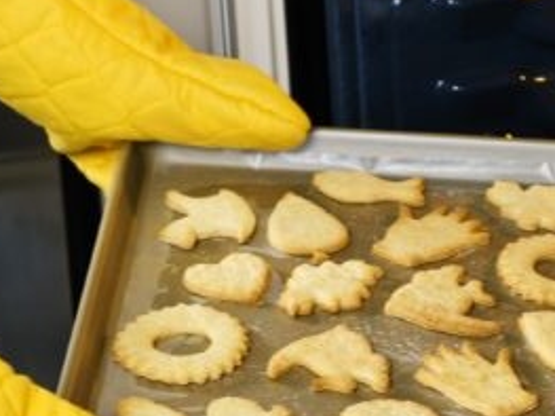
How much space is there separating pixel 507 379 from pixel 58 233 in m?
0.58

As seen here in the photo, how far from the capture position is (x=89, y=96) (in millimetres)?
1339

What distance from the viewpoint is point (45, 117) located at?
1359mm

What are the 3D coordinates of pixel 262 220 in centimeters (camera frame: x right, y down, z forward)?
(-1, 1, 134)

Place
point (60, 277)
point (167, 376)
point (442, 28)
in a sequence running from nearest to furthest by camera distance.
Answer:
1. point (167, 376)
2. point (442, 28)
3. point (60, 277)

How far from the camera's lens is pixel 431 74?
57.5 inches

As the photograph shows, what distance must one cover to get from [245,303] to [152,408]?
0.37ft

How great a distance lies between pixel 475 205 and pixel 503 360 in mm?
163

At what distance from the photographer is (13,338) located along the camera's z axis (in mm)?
1834

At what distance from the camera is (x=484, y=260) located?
1.30m

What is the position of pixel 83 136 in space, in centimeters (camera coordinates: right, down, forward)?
(-12, -4, 137)

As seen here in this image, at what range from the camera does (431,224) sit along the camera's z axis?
1.31 m

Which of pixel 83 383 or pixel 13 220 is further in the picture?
pixel 13 220

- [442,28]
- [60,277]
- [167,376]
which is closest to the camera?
[167,376]

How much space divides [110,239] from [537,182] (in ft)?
0.83

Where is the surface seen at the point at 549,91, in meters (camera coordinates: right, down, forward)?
(0.17, -0.07, 1.46)

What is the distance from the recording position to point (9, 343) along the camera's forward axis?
1.84 meters

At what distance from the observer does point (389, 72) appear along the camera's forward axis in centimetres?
146

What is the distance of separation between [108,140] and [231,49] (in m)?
0.22

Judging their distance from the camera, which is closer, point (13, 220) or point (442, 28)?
point (442, 28)

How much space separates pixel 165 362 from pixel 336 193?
187 millimetres

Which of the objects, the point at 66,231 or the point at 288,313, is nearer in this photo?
the point at 288,313

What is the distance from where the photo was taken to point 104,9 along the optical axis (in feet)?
4.41
